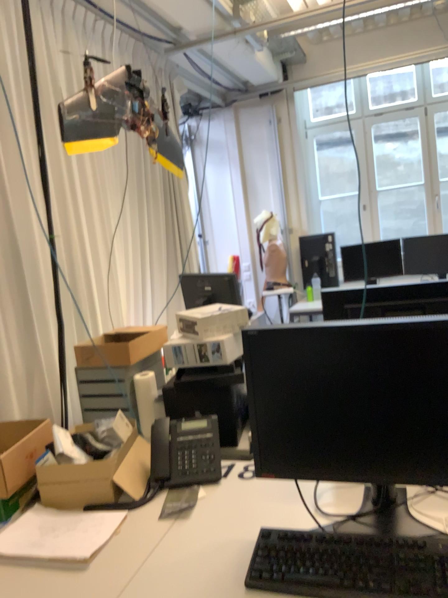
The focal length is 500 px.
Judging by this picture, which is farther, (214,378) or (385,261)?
(385,261)

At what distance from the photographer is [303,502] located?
134 cm

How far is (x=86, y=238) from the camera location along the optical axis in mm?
2777

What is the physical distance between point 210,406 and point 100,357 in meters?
0.52

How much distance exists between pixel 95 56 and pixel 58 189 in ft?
2.45

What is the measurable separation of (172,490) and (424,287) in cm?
108

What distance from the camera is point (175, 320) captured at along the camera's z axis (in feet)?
6.55

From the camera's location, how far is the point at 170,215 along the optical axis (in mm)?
3951

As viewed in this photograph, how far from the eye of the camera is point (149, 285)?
3639 mm

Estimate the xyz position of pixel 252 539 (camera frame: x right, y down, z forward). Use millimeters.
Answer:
(65, 582, 1209)

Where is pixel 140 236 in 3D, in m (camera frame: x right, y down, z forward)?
(-0.59, -0.42, 3.48)

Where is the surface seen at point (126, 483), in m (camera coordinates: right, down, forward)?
(-0.29, 0.55, 1.49)

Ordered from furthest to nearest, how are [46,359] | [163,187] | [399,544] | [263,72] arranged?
[263,72], [163,187], [46,359], [399,544]

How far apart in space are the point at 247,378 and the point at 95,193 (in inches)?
76.6

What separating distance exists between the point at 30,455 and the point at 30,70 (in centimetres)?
173

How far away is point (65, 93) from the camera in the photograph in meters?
2.43

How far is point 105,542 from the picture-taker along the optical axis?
126cm

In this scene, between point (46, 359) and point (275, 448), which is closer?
point (275, 448)

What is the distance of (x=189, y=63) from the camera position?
4.14 meters

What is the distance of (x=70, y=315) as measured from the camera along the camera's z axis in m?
2.63

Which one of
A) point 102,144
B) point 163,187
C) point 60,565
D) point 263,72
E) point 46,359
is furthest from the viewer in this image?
point 263,72

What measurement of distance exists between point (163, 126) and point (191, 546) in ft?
5.64

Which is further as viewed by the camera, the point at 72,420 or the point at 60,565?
the point at 72,420
